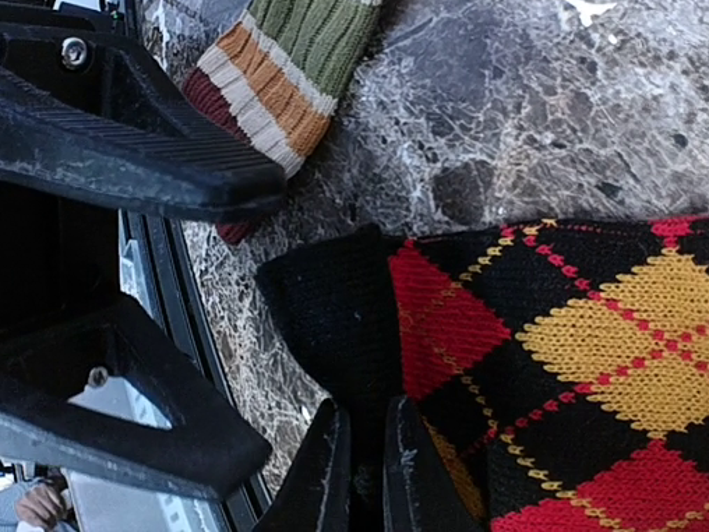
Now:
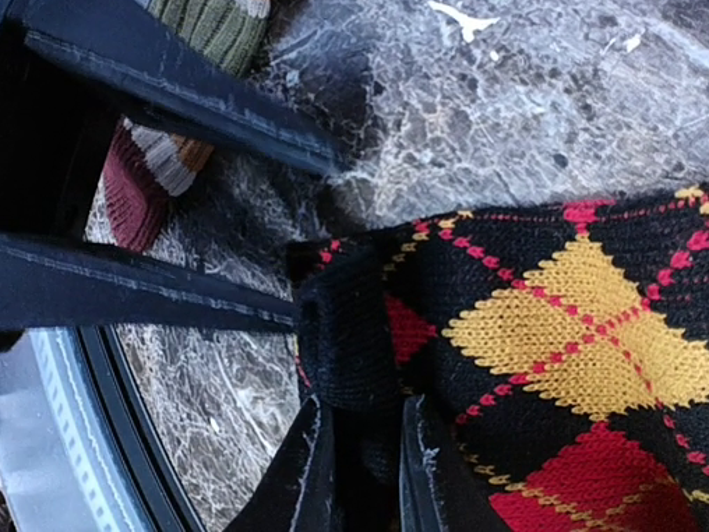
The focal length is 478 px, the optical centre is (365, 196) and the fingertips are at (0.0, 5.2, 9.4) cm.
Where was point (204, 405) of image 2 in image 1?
[296, 393]
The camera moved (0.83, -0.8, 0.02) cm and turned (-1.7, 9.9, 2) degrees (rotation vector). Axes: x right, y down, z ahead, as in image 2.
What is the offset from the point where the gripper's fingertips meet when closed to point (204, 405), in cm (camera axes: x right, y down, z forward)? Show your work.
Match in image 1: (296, 393)
Lens distortion: too large to triangulate
Depth by eye ≈ 14.3 cm
Right of the camera ≈ -5.4 cm
Down from the camera ≈ 7.0 cm
Offset = (right, down, depth) - fingertips = (-5.4, 7.0, 14.3) - (0.0, 5.2, 9.4) = (-5.4, 1.8, 4.9) cm
Would closing now pinch that exact spot? no
